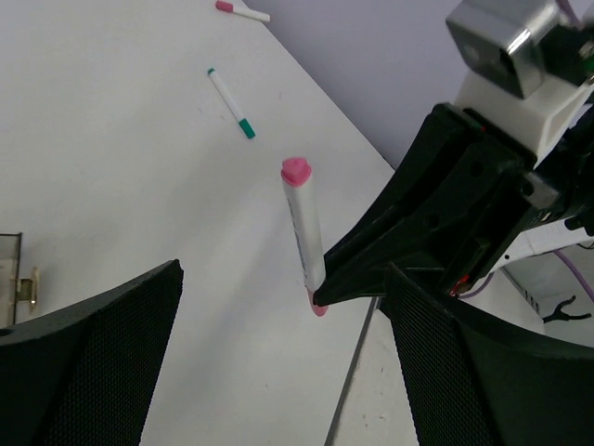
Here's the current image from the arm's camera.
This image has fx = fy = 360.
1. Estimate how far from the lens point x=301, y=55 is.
744 mm
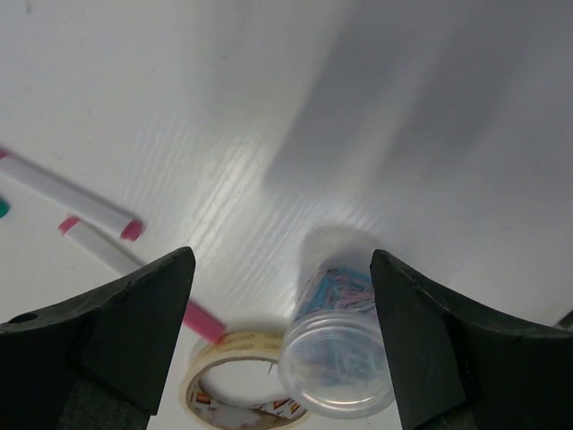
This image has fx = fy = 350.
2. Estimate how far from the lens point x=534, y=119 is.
157 mm
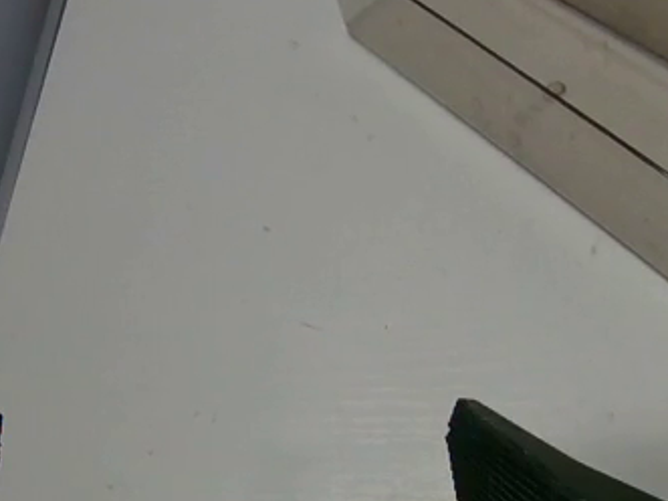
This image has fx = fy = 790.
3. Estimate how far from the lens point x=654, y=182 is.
268 mm
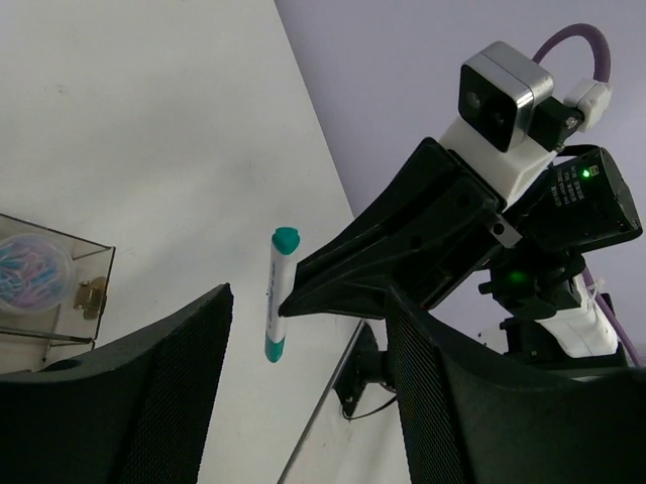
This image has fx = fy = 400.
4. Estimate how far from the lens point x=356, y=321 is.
851 mm
